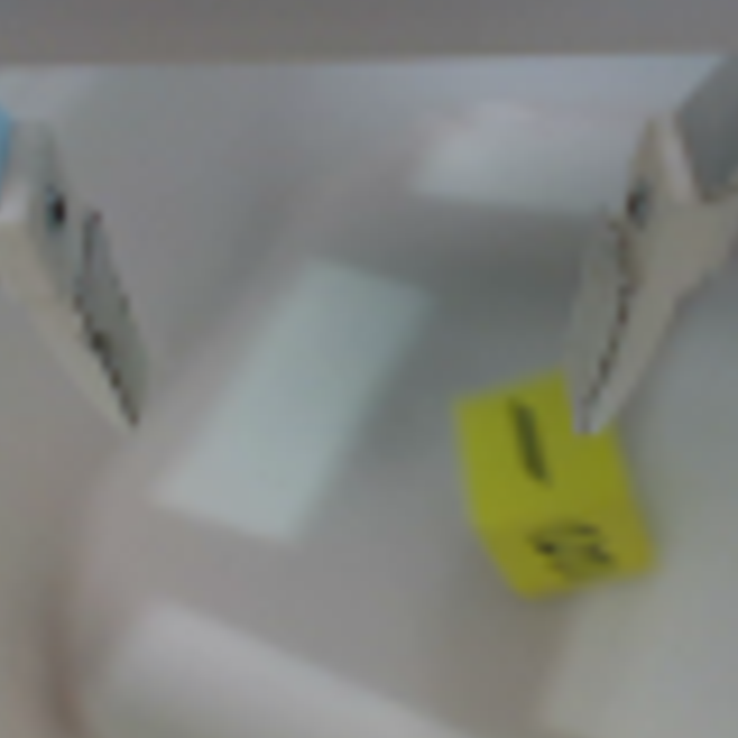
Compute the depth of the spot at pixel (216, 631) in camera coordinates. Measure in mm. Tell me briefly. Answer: Close to 262 millimetres.
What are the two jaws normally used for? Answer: They are used to grip and pick up objects.
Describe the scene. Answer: Two pale gripper jaws reach in from the left and right over a blurry, light grey area. A yellow block with dark markings sits near the tip of the right jaw. Pale rectangular patches are visible in the middle, at the upper right and at the bottom.
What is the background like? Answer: A blurry, pale grey surface
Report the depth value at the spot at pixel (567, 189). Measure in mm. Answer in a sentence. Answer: That's 320 millimetres.
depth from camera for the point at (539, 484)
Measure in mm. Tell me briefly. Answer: Around 221 millimetres.
